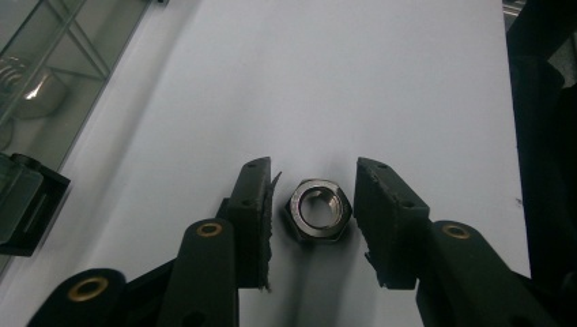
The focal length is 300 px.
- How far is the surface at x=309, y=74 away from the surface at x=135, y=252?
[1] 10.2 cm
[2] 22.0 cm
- 1
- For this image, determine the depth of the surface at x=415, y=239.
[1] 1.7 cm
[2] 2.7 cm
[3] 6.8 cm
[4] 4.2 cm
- 3
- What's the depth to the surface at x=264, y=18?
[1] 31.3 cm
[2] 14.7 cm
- 2
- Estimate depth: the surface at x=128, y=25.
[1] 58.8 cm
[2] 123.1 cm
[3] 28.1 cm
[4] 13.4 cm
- 4
